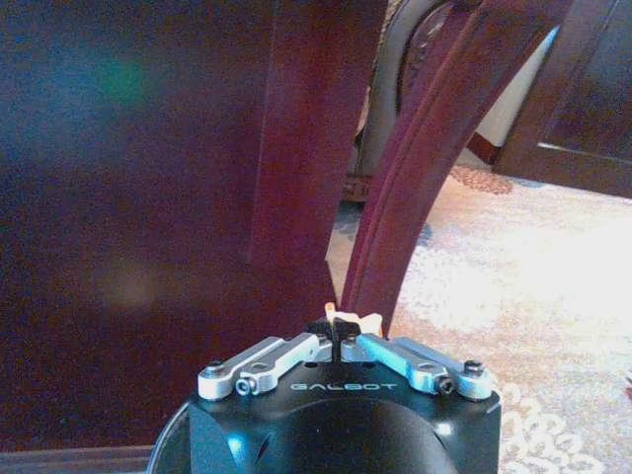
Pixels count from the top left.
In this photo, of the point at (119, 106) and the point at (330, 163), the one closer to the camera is the point at (119, 106).
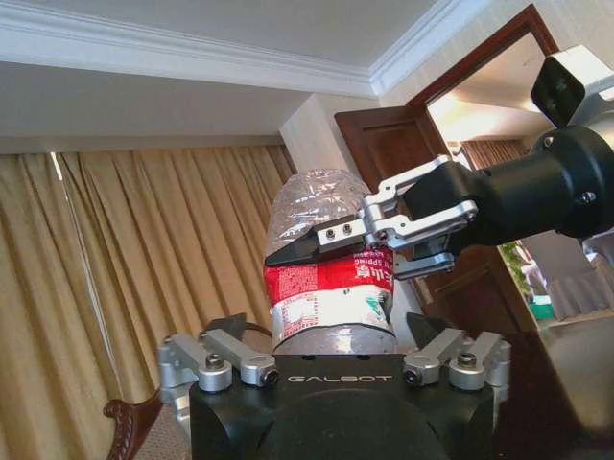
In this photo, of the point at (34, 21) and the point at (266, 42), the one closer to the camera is the point at (34, 21).
